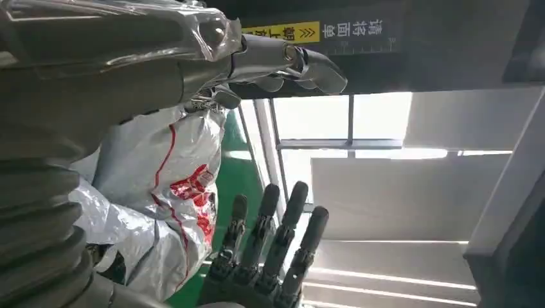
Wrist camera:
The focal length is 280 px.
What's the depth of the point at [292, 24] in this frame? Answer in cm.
30.5cm
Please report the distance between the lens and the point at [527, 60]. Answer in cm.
27.1cm
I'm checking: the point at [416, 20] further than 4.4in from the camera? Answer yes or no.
yes
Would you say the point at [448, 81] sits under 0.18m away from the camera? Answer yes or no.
no
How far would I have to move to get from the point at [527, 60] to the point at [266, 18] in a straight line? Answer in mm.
270mm
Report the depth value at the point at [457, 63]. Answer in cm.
28.7cm
